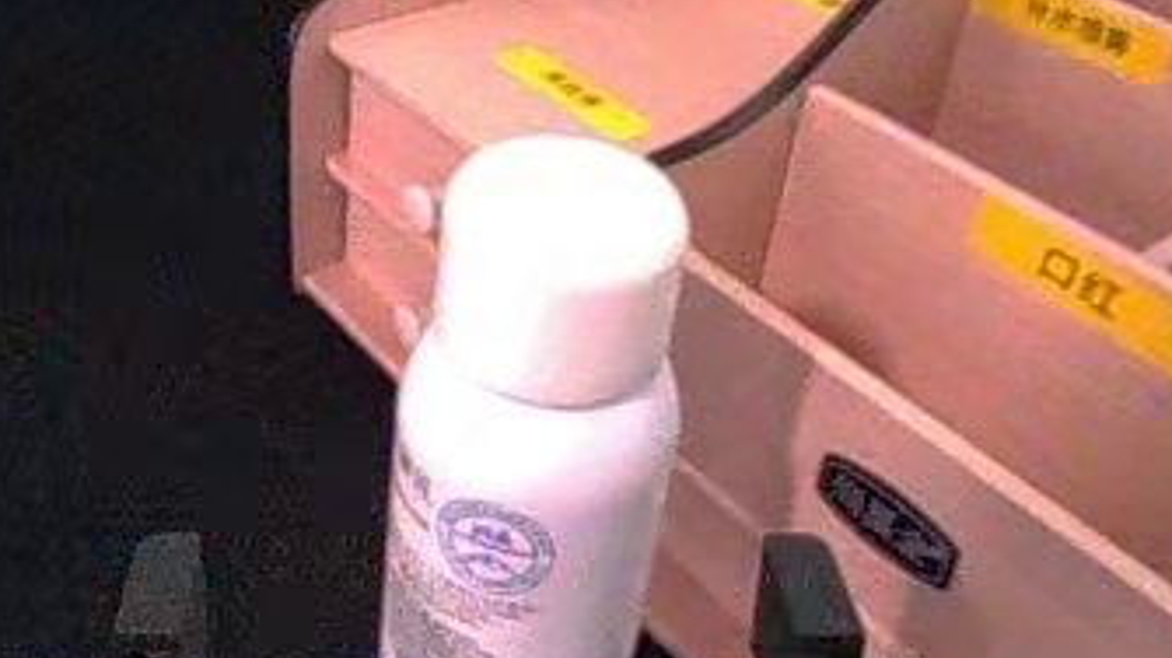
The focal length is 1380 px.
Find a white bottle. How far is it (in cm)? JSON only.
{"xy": [540, 386], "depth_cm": 19.4}
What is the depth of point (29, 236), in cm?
42.9
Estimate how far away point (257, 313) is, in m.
0.403
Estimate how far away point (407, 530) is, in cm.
21.9
